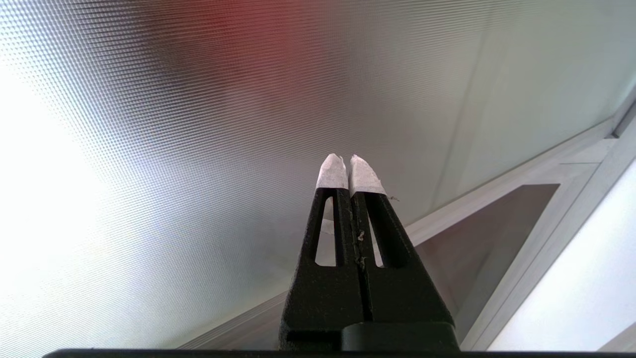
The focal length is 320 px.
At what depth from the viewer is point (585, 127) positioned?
0.360 meters

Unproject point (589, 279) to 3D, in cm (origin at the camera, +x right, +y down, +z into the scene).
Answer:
(39.5, 14.7, 46.4)

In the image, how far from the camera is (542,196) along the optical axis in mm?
433

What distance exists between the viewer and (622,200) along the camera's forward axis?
411mm

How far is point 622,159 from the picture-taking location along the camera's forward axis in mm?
392

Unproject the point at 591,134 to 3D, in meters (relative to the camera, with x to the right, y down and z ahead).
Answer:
(0.314, -0.053, 0.367)

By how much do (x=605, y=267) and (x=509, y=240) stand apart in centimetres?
11.9

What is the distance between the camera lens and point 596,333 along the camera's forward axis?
45.7cm

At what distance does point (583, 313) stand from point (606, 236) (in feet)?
0.430

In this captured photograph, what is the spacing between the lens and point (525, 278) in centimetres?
56.3

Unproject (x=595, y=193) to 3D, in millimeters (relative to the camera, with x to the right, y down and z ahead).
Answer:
(374, 19, 430)

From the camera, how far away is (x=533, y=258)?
0.524 metres

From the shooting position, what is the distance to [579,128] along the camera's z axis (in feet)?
1.180

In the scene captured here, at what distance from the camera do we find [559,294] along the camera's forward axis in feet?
1.723
